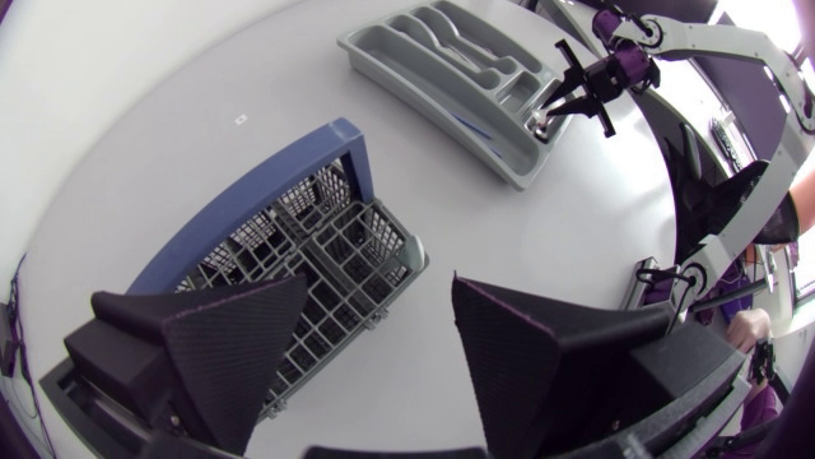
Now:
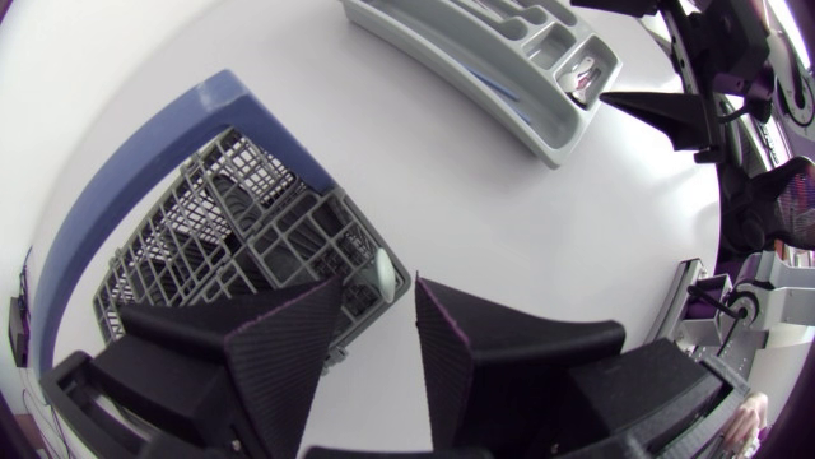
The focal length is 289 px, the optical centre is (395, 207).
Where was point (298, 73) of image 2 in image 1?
[309, 111]
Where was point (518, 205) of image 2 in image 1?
[493, 221]
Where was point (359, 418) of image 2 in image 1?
[374, 402]
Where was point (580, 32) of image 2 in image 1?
[543, 77]
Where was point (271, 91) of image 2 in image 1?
[286, 125]
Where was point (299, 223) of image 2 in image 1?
[351, 223]
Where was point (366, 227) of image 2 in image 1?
[399, 227]
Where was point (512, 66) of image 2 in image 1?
[486, 111]
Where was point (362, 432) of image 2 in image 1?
[377, 415]
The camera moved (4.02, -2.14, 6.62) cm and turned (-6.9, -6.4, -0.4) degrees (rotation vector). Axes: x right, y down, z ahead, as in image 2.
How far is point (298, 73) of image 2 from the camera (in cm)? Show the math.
Same point in image 1: (309, 111)
Lens distortion: too large to triangulate
Depth ≈ 31.9 cm
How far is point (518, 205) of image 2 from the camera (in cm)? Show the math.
Same point in image 1: (493, 221)
Lens distortion: too large to triangulate
Depth ≈ 27.1 cm
